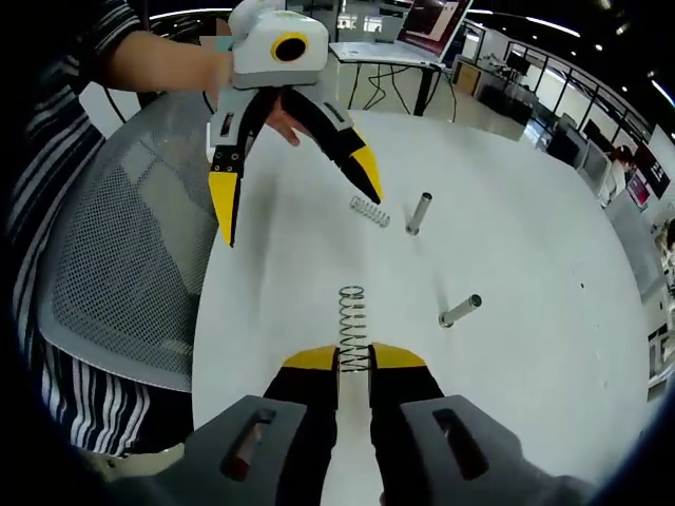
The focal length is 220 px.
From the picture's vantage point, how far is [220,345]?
175 mm

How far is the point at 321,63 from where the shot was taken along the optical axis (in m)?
0.13

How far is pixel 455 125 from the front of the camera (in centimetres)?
47.3

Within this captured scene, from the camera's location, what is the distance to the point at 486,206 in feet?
0.99

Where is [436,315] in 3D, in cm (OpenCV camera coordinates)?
(9.1, 6.6, 20.5)

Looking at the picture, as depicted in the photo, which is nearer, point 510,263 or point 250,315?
point 250,315

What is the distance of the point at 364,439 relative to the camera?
138 mm

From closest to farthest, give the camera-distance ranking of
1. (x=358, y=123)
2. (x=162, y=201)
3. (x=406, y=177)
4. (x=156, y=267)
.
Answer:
1. (x=156, y=267)
2. (x=162, y=201)
3. (x=406, y=177)
4. (x=358, y=123)

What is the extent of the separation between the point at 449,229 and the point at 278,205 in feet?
0.73

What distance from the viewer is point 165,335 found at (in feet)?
0.52

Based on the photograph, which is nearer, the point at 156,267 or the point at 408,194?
the point at 156,267

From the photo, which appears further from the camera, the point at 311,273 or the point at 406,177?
the point at 406,177

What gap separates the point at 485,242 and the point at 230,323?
32.0cm

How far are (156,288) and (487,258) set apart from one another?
0.40m

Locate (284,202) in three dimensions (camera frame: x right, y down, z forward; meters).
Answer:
(-0.078, -0.061, 0.276)

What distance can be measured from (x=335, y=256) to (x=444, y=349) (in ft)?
0.48

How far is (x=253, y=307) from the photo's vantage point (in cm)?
19.9

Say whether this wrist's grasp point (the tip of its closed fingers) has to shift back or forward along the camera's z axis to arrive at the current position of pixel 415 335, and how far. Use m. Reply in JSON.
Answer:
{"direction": "forward", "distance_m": 0.068}

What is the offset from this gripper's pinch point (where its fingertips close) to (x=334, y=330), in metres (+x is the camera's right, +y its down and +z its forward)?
(-0.013, 0.011, 0.068)

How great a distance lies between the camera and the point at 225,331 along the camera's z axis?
18.2 centimetres

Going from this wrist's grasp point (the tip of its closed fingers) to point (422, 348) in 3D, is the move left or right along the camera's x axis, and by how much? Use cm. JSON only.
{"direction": "right", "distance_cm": 6.8}

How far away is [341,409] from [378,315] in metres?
0.09

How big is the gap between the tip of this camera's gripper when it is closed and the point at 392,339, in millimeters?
79

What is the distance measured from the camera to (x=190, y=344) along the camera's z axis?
0.18 meters

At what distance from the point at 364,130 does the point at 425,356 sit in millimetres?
403

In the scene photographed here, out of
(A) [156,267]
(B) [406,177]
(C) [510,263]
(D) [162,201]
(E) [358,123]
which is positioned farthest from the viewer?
(E) [358,123]

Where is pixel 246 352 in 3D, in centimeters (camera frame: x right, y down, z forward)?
(-9.0, 9.4, 17.4)
